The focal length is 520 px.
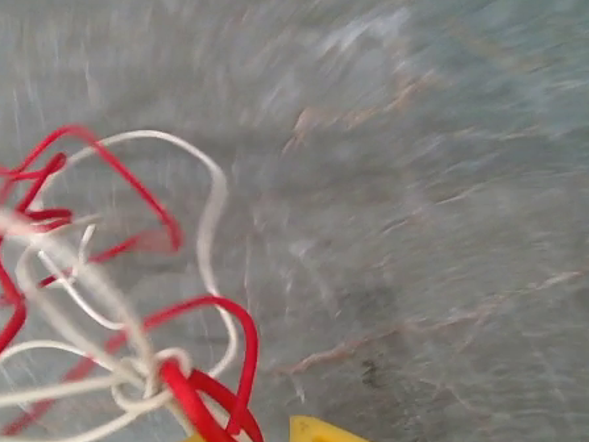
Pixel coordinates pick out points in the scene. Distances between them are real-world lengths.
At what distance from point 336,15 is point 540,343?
0.372 feet

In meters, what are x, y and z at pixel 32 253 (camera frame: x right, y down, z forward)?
(-0.081, 0.010, 0.157)

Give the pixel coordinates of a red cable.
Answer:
(210, 407)

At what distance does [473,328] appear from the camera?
141 millimetres

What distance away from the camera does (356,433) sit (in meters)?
0.138

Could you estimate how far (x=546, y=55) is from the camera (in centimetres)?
15.3

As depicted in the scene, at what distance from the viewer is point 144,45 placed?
16.8 cm

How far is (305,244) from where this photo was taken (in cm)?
15.0

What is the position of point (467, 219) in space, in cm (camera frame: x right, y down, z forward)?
(4.9, 0.0, 14.7)

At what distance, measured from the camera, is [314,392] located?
142 millimetres

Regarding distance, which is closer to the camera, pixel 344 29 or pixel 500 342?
pixel 500 342

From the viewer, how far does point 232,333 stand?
147 mm

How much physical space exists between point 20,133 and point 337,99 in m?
0.103

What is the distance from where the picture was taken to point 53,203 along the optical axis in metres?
0.161

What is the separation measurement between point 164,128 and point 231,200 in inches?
1.27

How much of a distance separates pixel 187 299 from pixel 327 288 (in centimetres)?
4.1
